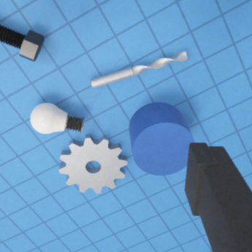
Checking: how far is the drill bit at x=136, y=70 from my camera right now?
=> 233 millimetres
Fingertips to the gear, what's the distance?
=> 131 millimetres
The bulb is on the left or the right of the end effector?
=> Left
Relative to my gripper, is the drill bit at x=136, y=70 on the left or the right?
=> Right
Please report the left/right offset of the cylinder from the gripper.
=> 47 millimetres right
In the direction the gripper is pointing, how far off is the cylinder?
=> 86 millimetres
